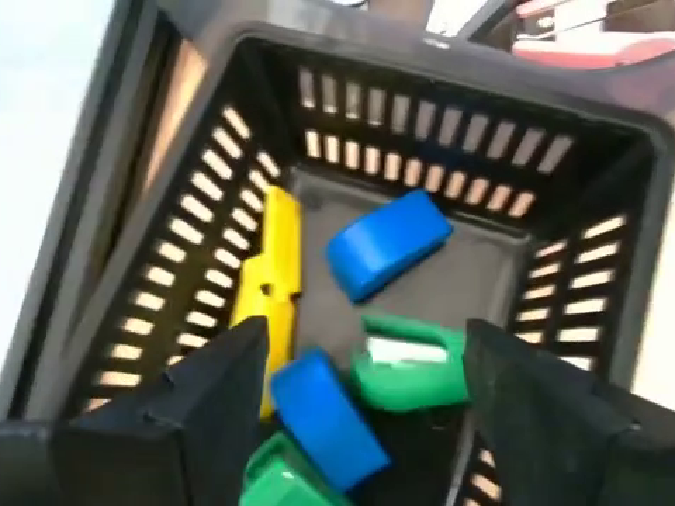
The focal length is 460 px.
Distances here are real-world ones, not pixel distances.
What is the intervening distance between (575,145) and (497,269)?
4.6 cm

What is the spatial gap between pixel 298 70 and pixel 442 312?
85mm

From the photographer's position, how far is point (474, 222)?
0.154 metres

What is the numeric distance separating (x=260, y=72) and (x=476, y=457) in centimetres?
12.9

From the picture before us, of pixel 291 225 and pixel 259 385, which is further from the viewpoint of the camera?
pixel 291 225

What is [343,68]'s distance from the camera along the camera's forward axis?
4.80 inches

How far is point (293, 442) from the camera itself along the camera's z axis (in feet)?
0.422

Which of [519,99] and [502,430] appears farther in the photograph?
[519,99]

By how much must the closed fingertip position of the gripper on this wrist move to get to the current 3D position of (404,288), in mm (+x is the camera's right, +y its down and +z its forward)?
(16, -8, 40)

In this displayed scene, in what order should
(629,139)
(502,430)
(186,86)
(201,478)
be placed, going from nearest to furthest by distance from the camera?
(201,478) → (502,430) → (629,139) → (186,86)

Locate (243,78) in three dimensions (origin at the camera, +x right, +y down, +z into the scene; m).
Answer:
(-0.027, -0.050, 0.130)

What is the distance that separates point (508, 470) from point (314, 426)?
0.170 feet

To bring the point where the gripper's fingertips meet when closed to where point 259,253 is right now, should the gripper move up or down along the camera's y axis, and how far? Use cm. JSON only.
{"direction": "up", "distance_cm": 2.0}

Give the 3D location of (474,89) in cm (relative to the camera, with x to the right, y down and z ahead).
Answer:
(3.4, -4.0, 11.4)

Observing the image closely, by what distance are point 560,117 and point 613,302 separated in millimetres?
46

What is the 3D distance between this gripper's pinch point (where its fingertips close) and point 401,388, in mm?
26

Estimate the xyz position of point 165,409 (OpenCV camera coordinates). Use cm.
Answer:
(-2.4, 2.1, 6.1)

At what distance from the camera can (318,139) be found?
149 mm

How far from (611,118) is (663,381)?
8.1 cm

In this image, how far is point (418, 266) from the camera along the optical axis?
5.93 inches

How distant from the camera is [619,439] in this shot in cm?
5.9

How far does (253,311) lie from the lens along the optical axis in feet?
0.443

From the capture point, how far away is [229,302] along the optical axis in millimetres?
147

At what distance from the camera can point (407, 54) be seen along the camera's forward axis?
0.117 m

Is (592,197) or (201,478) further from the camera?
(592,197)

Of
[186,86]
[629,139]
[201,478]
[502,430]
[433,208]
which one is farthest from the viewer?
[186,86]

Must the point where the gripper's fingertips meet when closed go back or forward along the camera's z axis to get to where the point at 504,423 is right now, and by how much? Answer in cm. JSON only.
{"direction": "back", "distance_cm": 2.3}
